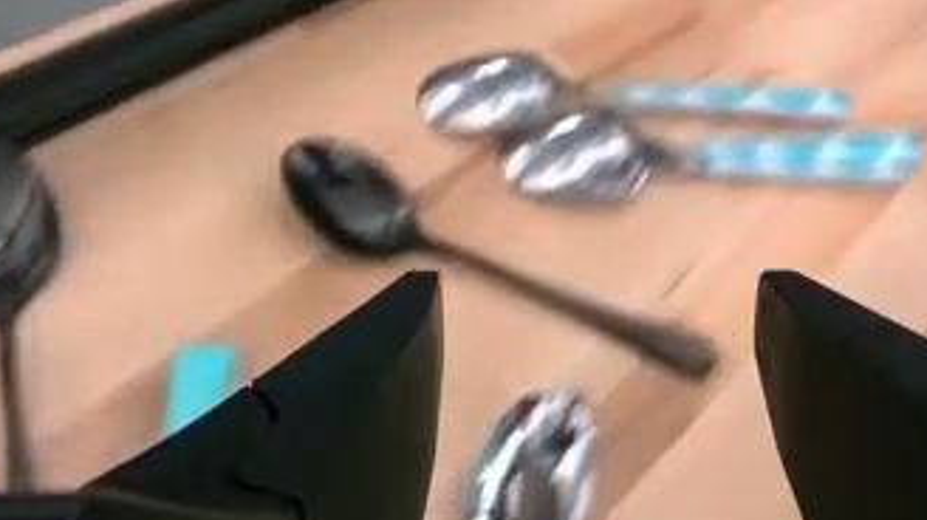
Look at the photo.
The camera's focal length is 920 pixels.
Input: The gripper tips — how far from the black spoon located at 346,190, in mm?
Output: about 221 mm
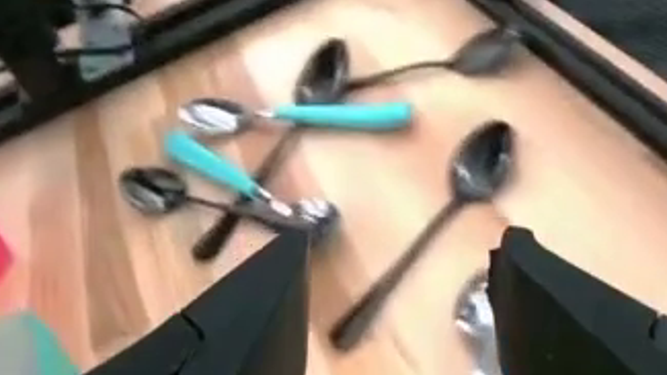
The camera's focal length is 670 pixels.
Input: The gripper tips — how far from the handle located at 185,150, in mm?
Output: about 424 mm
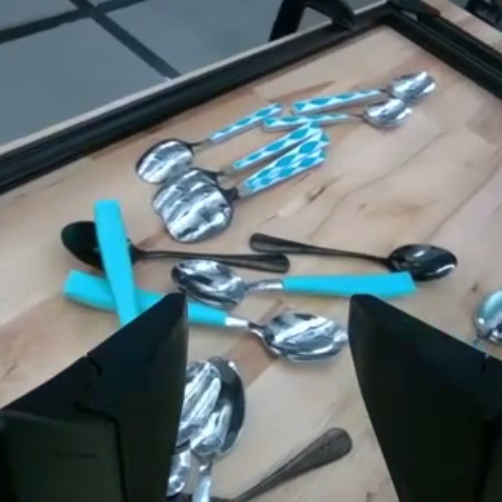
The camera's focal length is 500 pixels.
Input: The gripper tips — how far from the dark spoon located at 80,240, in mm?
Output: about 254 mm
